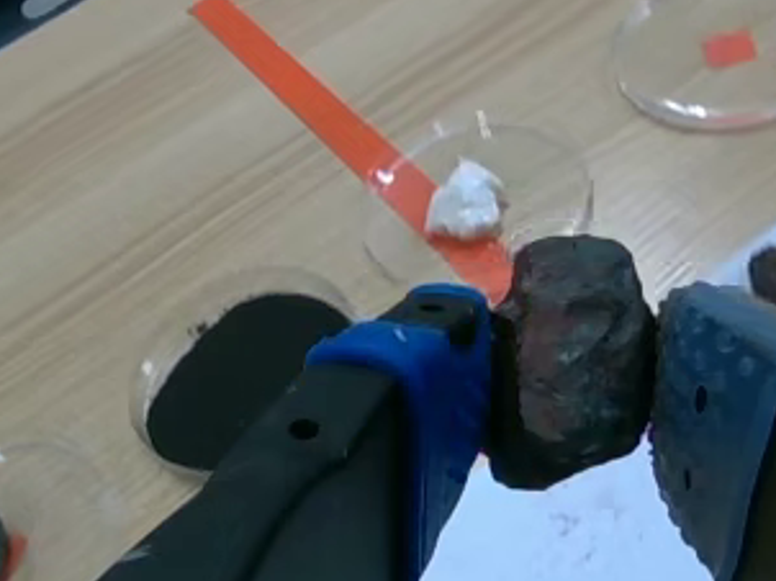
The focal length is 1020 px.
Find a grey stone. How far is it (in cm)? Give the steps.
Location: (571, 386)
Opposite edges: (566, 476), (581, 237)
Size in the image = sqrt((581 - 566)^2 + (476 - 237)^2) = 239 px
Real size: about 3.3 cm
Depth = focal length * real size / size in the image = 1020 * 3.3 / 239 = 14.1 cm
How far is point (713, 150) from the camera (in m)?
0.392
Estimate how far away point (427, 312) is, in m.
0.134
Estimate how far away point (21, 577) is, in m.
0.342
